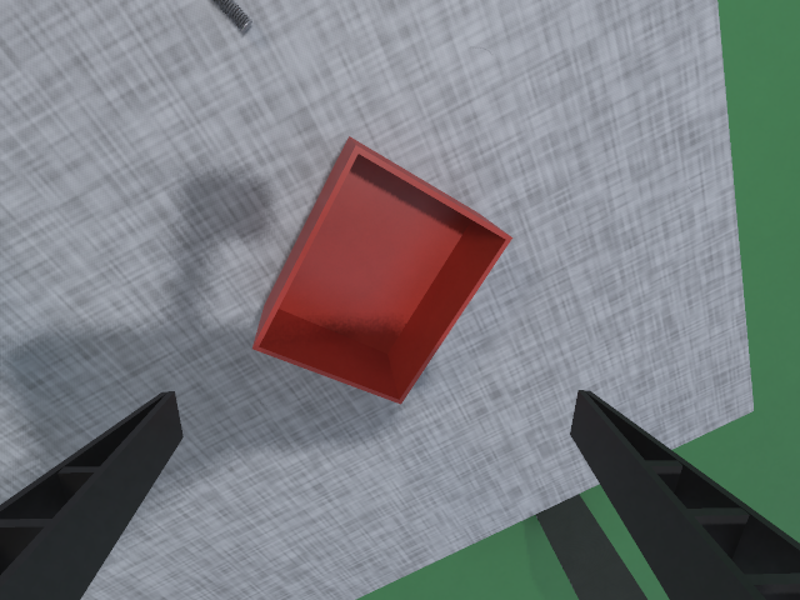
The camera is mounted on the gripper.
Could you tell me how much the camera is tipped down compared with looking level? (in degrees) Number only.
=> 63
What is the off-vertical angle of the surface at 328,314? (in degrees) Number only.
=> 90
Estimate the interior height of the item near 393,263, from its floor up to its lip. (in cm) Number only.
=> 4.0
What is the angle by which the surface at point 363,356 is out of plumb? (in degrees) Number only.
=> 0
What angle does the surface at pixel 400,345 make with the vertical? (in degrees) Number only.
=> 1
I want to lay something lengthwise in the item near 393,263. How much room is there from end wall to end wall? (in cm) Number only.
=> 8.6
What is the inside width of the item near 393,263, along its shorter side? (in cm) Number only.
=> 6.8
